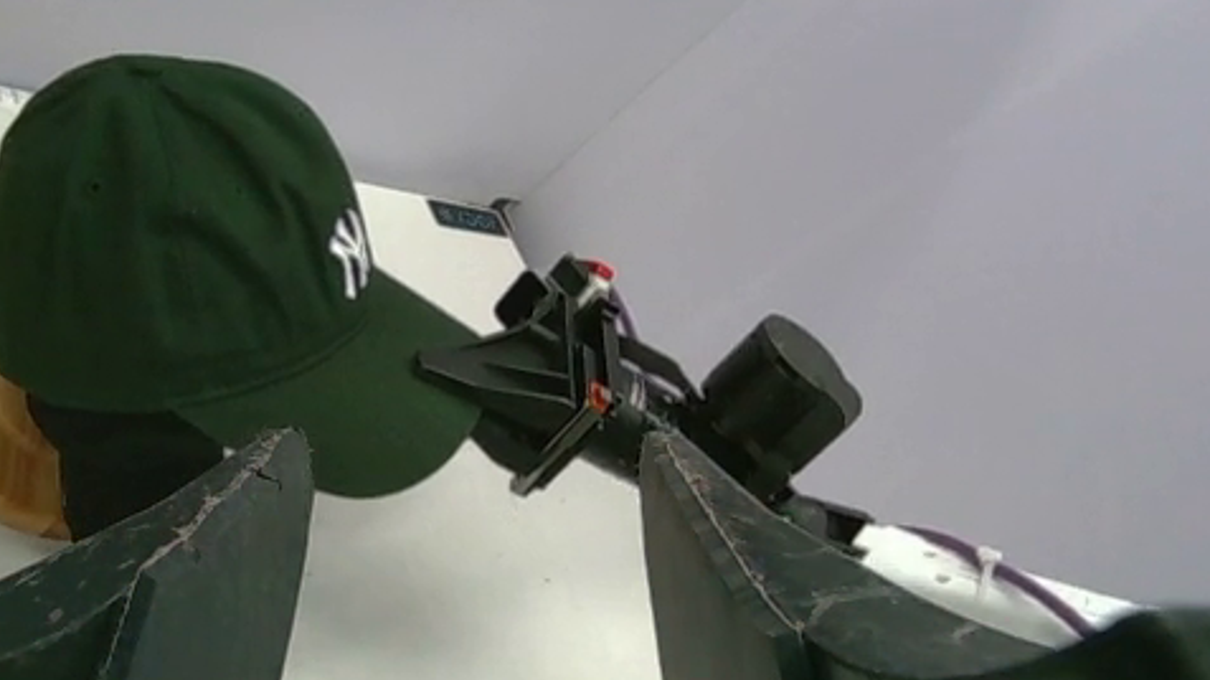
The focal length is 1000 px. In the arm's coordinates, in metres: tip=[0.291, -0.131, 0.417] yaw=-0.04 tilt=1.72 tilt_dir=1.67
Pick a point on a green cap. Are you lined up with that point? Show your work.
Green cap: at (176, 262)
Where the gripper would land if it went straight down: below the picture
Offset right in the picture ≈ -0.020 m
Offset up in the picture ≈ 0.226 m
Picture right, in the arm's axes = (cos(yaw), sin(yaw)) = (cos(-0.04), sin(-0.04)) = (0.999, -0.040)
Picture up, in the arm's axes = (-sin(yaw), cos(yaw)) = (0.040, 0.999)
Move = offset right · picture right + offset up · picture up = -0.020 · (0.999, -0.040) + 0.226 · (0.040, 0.999) = (-0.011, 0.227) m
Target = tip + move = (0.291, -0.131) + (-0.011, 0.227) = (0.280, 0.096) m
Distance to move = √((-0.011)² + 0.227²) = 0.227 m
Lined up (within 0.02 m)? 0.227 ≥ 0.02, so no
